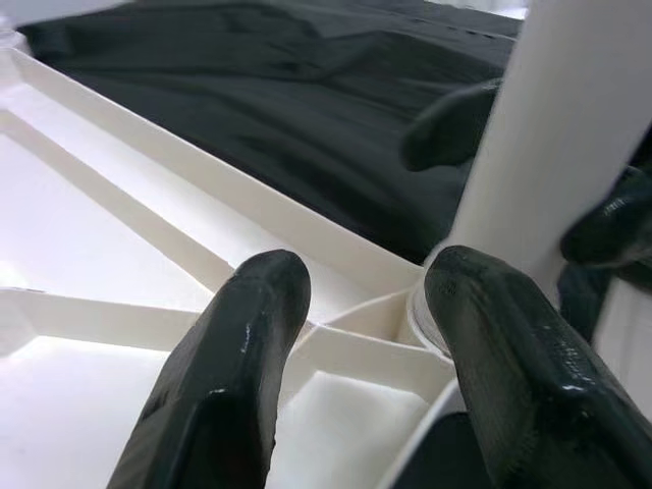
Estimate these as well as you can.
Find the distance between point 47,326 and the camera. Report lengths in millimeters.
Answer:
The camera is 185 mm from point 47,326.
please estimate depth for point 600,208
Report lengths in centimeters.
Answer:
It's 11.5 cm away.
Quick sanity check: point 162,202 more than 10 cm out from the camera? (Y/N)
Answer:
Y.
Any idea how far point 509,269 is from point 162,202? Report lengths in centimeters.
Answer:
Straight line: 23.5 cm.
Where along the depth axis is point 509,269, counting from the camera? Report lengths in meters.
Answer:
Looks like 0.075 m.
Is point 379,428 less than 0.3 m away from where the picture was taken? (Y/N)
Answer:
Y.
